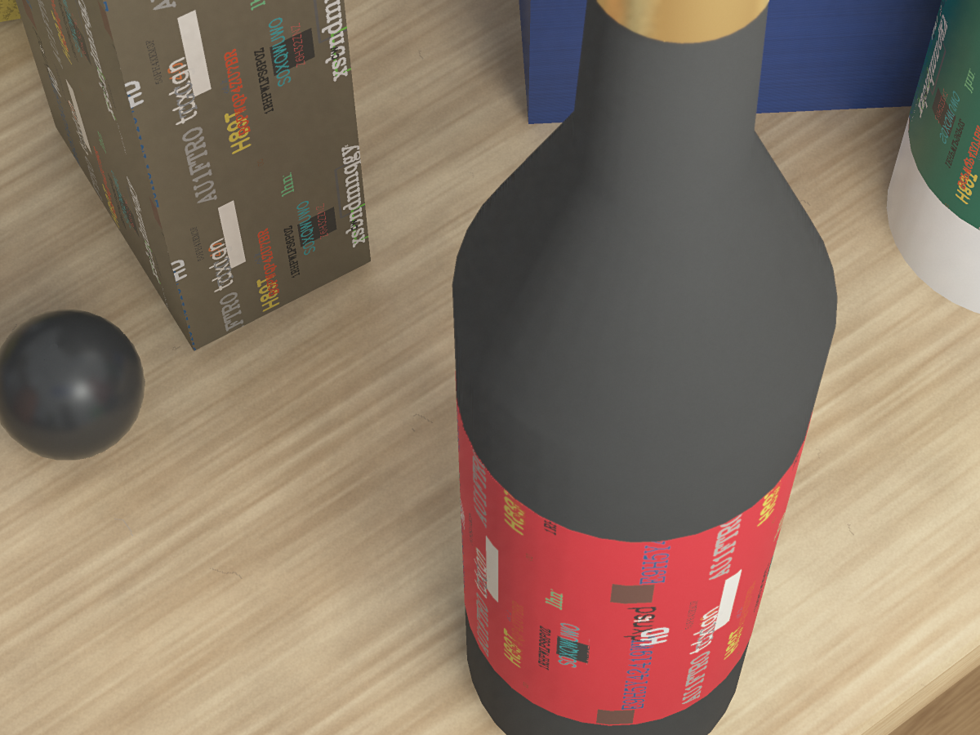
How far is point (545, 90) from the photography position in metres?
0.647

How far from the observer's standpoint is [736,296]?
37.8 centimetres

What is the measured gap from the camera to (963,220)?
0.596 m

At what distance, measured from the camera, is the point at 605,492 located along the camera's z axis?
0.409 meters

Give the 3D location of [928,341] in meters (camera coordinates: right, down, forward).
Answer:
(0.130, -0.008, 0.623)

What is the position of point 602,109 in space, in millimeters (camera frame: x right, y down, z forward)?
(18, -43, 346)

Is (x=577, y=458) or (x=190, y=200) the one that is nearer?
(x=577, y=458)

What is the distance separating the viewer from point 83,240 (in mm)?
642

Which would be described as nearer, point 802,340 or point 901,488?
point 802,340

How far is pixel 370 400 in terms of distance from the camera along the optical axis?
61.5 centimetres

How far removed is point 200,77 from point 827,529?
21.7 cm

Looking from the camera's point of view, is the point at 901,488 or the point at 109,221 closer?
the point at 901,488

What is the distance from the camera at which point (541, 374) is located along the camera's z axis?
392mm

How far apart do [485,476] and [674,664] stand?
8.3 cm

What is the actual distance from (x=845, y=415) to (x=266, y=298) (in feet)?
0.568

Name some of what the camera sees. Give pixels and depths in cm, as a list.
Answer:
- ball (69, 385): 57.2 cm

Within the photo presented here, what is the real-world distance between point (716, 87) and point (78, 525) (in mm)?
315

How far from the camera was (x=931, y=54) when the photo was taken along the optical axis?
1.898 feet
